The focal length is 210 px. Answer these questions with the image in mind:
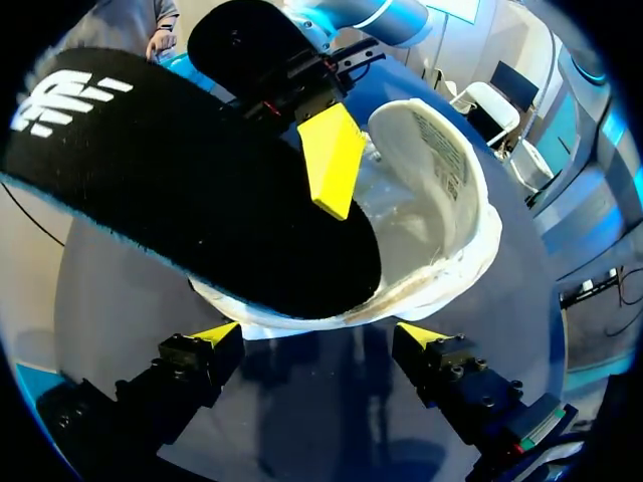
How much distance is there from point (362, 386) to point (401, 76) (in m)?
0.74

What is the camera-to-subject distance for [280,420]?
0.455 feet

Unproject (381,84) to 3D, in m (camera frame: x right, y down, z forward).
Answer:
(0.155, -0.406, 0.406)

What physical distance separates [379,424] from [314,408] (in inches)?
2.47

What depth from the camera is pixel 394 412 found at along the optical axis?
5.59 inches

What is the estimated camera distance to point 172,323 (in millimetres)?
170

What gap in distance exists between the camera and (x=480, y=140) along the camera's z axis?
0.33m

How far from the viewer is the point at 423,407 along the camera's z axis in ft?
0.47

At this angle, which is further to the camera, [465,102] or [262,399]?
[465,102]

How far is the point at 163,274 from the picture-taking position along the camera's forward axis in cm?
19.2

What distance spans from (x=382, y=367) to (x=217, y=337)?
5.79 inches

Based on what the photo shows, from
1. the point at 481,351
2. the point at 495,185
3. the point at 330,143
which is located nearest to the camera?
the point at 330,143

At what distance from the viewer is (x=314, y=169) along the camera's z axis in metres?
0.07

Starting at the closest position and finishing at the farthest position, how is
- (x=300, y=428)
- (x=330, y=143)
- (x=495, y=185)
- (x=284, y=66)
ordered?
(x=330, y=143)
(x=284, y=66)
(x=300, y=428)
(x=495, y=185)

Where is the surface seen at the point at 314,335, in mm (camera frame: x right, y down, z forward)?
(-4, 79, 175)

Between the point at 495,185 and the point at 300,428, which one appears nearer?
the point at 300,428

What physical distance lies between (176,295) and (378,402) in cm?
22.5

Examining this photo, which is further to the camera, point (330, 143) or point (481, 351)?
point (481, 351)

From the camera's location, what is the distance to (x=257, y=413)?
14.0 centimetres

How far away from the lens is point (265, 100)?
108 millimetres

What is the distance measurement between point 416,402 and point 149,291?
305 millimetres

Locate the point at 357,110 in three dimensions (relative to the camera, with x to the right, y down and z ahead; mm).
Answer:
(69, -248, 330)

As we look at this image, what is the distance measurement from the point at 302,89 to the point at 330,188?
0.07 m
